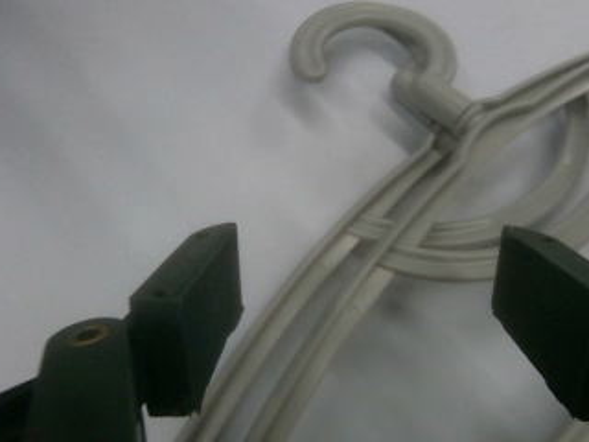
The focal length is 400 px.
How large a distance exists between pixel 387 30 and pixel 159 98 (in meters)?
0.106

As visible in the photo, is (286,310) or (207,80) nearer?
(286,310)

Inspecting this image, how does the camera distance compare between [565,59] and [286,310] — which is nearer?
[286,310]

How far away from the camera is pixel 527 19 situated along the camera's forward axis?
7.36 inches

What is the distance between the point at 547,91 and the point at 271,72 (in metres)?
0.113

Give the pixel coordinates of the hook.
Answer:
(370,15)

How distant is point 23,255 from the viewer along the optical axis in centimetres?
14.8

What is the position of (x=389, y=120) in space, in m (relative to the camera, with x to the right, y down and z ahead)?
(0.040, -0.042, 0.165)

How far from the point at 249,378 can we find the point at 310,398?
0.020 meters

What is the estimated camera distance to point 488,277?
0.416 feet

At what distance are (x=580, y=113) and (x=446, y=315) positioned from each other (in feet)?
0.328

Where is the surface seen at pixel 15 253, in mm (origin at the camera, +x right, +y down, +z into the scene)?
(-97, 11, 148)

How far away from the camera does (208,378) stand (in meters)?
0.080

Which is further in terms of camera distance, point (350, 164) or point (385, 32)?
point (385, 32)

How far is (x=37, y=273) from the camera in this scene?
0.145m

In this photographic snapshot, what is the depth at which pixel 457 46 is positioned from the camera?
0.181 metres

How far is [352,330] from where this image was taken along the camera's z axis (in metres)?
0.132

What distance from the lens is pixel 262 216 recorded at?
150 millimetres
